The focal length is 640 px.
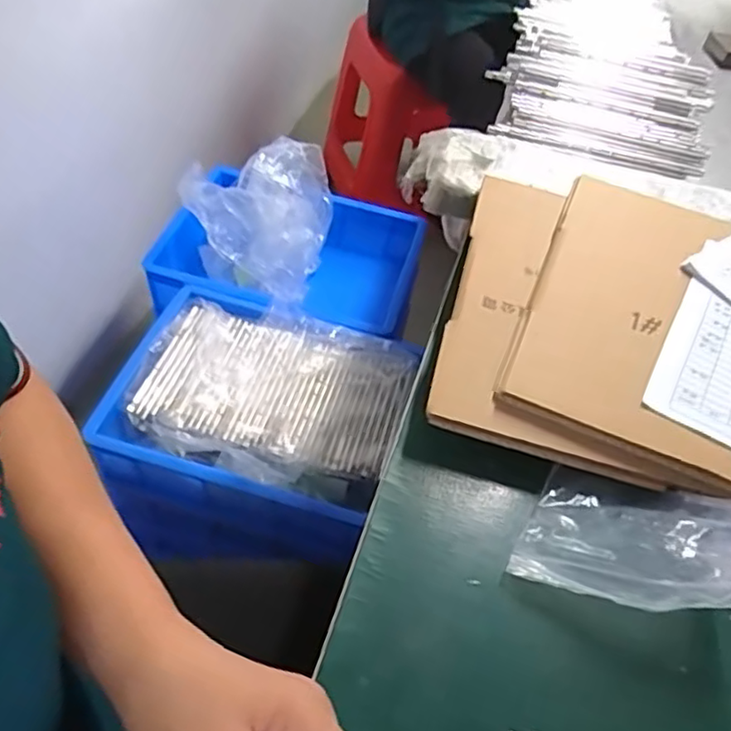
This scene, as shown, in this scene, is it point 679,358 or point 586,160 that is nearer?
point 679,358

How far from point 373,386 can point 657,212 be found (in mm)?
422

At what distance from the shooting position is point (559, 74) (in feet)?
2.420

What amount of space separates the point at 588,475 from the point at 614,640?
0.108m

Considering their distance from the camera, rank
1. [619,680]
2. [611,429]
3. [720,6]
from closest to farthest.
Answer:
[619,680] → [611,429] → [720,6]

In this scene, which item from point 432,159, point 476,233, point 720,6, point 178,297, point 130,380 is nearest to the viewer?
point 476,233

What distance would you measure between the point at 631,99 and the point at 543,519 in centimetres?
53.0

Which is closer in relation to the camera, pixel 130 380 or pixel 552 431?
pixel 552 431

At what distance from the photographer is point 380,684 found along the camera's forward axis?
1.145 ft

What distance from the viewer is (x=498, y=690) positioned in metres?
0.351

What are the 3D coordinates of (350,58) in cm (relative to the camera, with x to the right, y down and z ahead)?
(-3.8, -80.9, 169.0)

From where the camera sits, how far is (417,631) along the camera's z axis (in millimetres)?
370

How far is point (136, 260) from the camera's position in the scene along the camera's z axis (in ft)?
7.293

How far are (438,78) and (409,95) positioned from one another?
14.7 cm

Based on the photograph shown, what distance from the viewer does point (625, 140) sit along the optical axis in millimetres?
696

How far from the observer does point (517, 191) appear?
1.986ft

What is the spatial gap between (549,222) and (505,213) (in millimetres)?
40

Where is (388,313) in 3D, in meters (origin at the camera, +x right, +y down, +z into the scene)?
(0.046, -0.104, 1.287)

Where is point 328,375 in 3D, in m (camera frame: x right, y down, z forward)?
(-0.053, 0.015, 0.920)

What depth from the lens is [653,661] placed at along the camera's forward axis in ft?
1.227

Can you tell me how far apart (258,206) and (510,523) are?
0.754 m

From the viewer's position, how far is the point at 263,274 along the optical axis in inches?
40.22

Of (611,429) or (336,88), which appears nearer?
(611,429)
